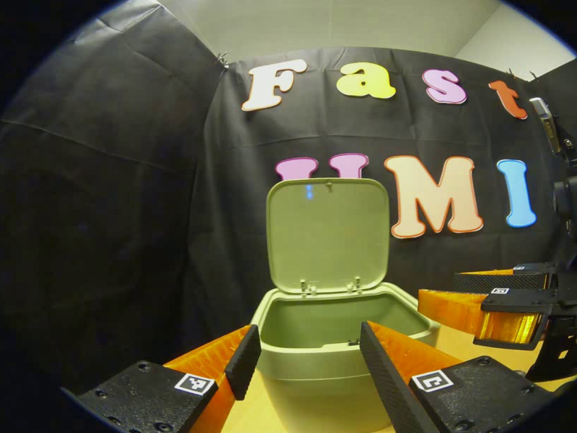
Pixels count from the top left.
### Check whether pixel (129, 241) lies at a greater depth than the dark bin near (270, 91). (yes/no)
This image doesn't seem to have a dark bin in it.

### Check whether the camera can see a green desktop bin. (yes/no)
yes

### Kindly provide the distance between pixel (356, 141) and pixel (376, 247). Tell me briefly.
The distance separating pixel (356, 141) and pixel (376, 247) is roughly 501 mm.

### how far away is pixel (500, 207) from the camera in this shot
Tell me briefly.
From the lens, pixel (500, 207) is about 536 mm away.

